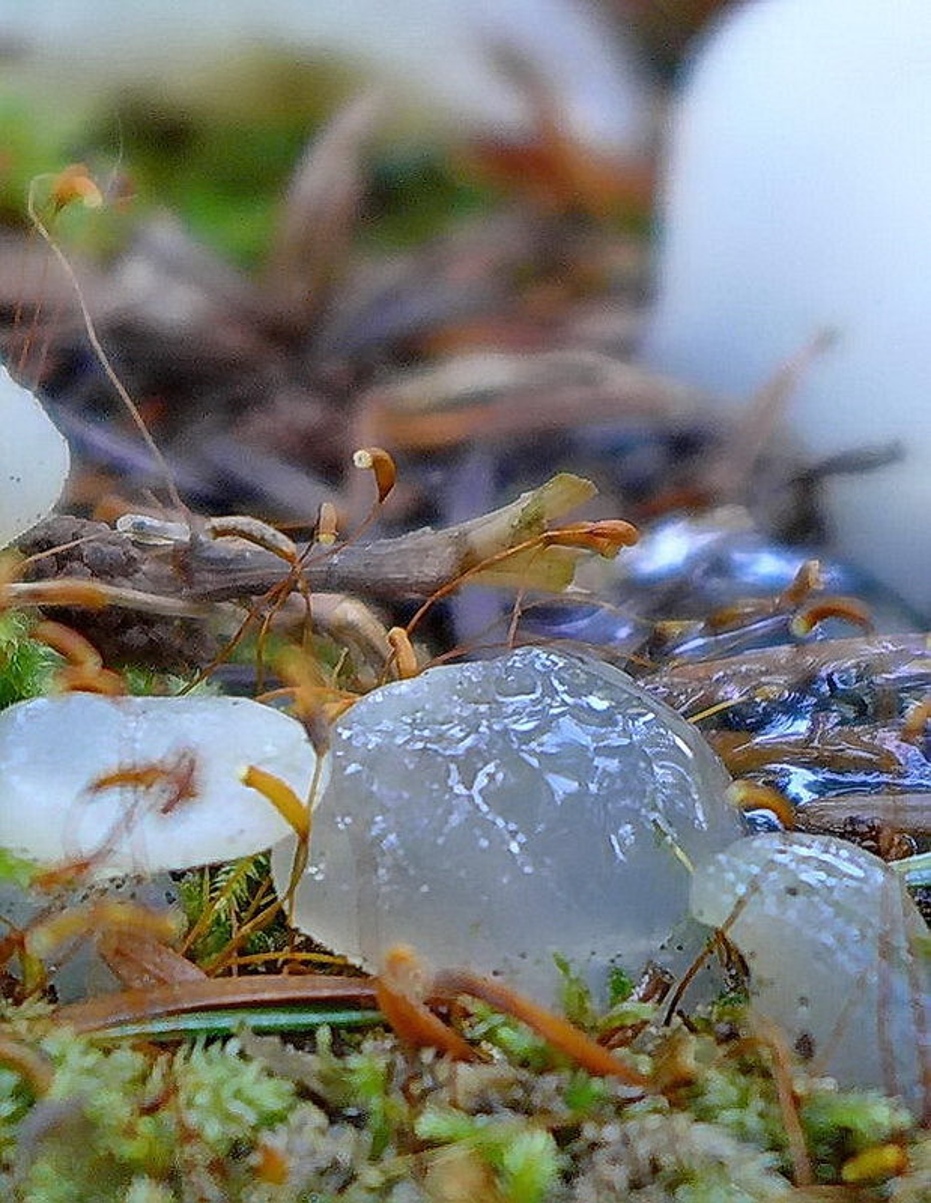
<question>The translucent white stone-like lump located at 510,820 width (centimeters)?</question>
<answer>Roughly 2.1 centimetres.</answer>
<question>Tell me how far into the scene the translucent white stone-like lump located at 510,820 sits, measured from the camera. In centimeters, please.</question>
<answer>9.0 centimetres or so.</answer>
